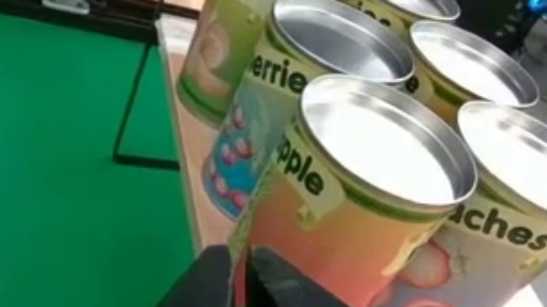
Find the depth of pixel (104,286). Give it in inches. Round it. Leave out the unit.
16
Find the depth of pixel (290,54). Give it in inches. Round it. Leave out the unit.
10
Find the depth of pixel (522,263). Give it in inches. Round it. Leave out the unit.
9
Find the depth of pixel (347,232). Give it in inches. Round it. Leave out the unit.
8
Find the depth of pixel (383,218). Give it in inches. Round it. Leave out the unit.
8
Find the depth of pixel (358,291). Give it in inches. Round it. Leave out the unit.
9
